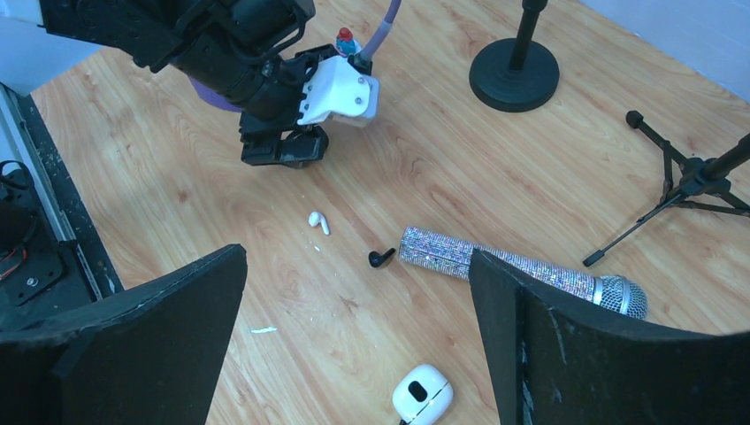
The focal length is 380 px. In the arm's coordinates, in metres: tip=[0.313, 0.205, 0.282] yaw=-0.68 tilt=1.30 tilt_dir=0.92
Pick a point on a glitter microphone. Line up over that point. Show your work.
Glitter microphone: pixel (433, 251)
Where the gripper would land: (395, 333)
Error right in the picture ≈ 0.043 m
Error up in the picture ≈ 0.073 m
Picture right, in the arm's axes = (cos(yaw), sin(yaw)) = (cos(-0.68), sin(-0.68)) = (0.778, -0.629)
Picture up, in the arm's axes = (-sin(yaw), cos(yaw)) = (0.629, 0.778)
Move = error right · picture right + error up · picture up = 0.043 · (0.778, -0.629) + 0.073 · (0.629, 0.778) = (0.079, 0.030) m
Goal = tip + move = (0.313, 0.205) + (0.079, 0.030) = (0.392, 0.235) m
Distance to move = √(0.079² + 0.030²) = 0.085 m
Already lined up (within 0.02 m)? 0.085 ≥ 0.02, so no
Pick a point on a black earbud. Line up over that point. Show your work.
Black earbud: pixel (376, 257)
Where the gripper would land: (395, 333)
Error right in the picture ≈ -0.018 m
Error up in the picture ≈ 0.078 m
Picture right, in the arm's axes = (cos(yaw), sin(yaw)) = (cos(-0.68), sin(-0.68)) = (0.778, -0.629)
Picture up, in the arm's axes = (-sin(yaw), cos(yaw)) = (0.629, 0.778)
Move = error right · picture right + error up · picture up = -0.018 · (0.778, -0.629) + 0.078 · (0.629, 0.778) = (0.035, 0.072) m
Goal = tip + move = (0.313, 0.205) + (0.035, 0.072) = (0.348, 0.277) m
Distance to move = √(0.035² + 0.072²) = 0.080 m
Already lined up (within 0.02 m)? 0.080 ≥ 0.02, so no
